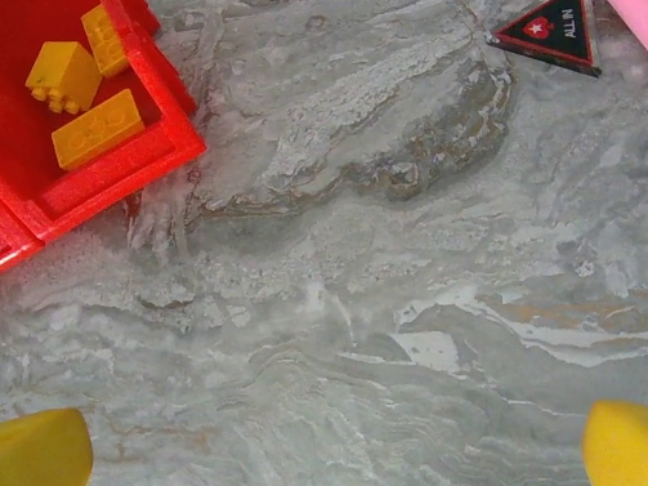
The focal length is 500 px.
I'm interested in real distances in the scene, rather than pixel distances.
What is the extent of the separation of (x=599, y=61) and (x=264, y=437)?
0.280 m

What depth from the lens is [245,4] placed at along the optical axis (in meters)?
0.373

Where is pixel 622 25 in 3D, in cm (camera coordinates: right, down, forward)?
(17.2, -12.5, 28.3)

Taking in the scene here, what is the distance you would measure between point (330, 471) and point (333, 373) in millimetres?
48

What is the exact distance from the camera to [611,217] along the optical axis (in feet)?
0.833

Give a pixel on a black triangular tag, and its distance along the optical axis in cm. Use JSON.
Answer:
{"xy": [552, 27], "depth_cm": 28.8}

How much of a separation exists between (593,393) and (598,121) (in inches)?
5.68

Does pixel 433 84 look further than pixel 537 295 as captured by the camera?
Yes

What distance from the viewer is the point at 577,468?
224 millimetres

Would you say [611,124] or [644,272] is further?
[611,124]

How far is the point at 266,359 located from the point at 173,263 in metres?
0.090

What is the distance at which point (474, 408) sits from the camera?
0.244 m

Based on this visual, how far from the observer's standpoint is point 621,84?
27.4 cm

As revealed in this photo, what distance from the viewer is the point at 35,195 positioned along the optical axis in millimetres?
308

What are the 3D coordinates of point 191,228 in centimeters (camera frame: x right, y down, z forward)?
(-8.5, -0.9, 32.4)

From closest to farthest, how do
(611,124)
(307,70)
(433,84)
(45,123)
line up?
1. (611,124)
2. (433,84)
3. (307,70)
4. (45,123)

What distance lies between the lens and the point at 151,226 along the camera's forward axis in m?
0.334

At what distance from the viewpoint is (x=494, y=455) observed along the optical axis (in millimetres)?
236
